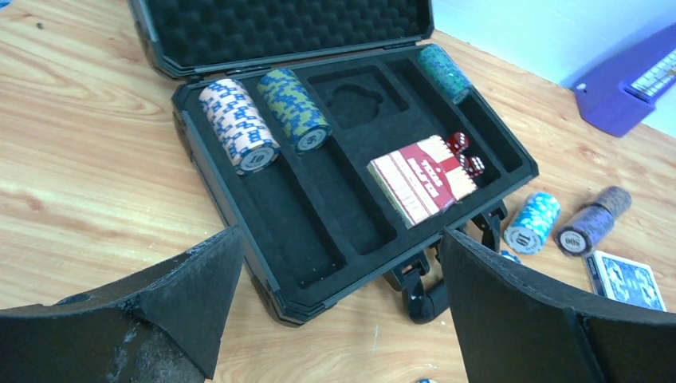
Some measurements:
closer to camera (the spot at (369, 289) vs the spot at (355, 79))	the spot at (369, 289)
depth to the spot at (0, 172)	248 mm
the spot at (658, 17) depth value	521 mm
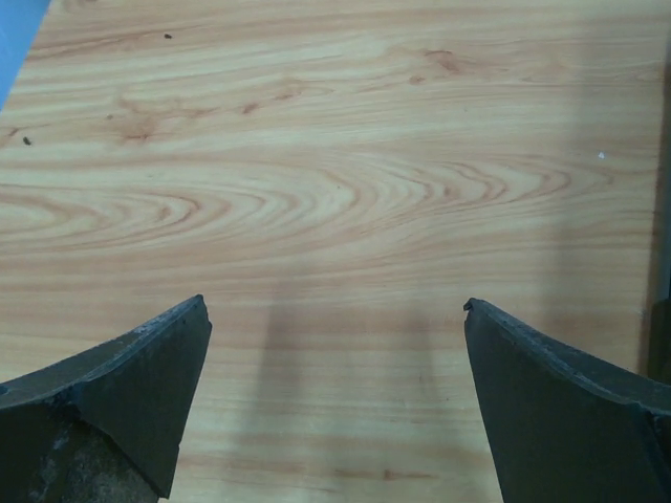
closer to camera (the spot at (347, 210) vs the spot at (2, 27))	the spot at (347, 210)
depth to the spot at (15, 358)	223 mm
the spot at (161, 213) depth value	244 mm
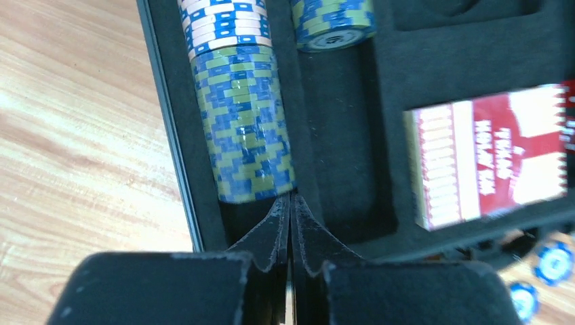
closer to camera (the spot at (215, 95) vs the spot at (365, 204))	the spot at (215, 95)
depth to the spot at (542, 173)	166 mm
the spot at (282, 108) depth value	139 mm
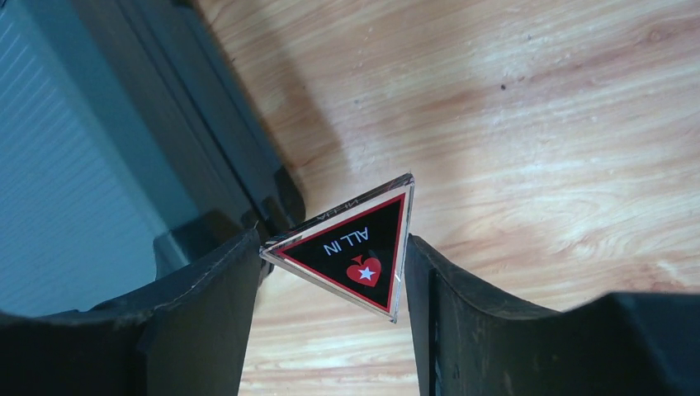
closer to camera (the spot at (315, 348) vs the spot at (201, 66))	the spot at (201, 66)
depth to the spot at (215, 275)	97 mm
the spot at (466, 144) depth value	210 mm
